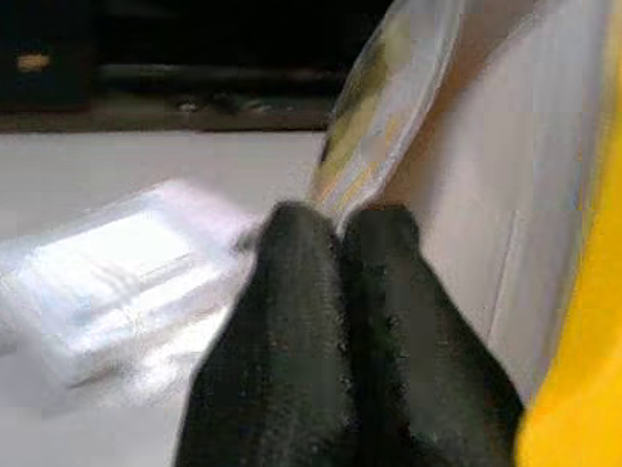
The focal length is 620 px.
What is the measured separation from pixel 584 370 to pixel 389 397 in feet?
0.064

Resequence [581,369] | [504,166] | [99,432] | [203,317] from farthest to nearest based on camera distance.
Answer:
[203,317] > [99,432] > [504,166] > [581,369]

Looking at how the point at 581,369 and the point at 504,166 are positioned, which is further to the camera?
the point at 504,166

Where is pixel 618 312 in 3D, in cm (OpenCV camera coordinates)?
(3.1, 0.8, 6.4)

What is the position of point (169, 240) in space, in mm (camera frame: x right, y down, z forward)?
(-104, 5, 454)

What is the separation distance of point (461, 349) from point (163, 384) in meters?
0.334

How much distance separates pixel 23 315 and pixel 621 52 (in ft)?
1.234

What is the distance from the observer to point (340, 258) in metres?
0.087

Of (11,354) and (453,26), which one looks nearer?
(453,26)

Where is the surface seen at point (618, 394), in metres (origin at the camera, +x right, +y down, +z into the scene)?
(0.030, 0.015, 0.062)

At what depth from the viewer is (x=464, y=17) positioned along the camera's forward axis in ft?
0.382

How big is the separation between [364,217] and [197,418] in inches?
1.62

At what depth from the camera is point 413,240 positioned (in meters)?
0.087

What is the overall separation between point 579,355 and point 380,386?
2.0cm

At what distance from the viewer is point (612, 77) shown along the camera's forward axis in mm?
71

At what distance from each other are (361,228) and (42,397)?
0.326 m

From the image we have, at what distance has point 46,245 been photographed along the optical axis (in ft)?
1.341

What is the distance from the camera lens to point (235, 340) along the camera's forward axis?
0.225 ft

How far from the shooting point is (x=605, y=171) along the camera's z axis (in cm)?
6.8

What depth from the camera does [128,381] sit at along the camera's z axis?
1.236 feet

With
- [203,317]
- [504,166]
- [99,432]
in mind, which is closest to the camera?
[504,166]

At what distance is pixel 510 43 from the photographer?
11.7cm

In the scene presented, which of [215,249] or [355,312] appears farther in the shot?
[215,249]
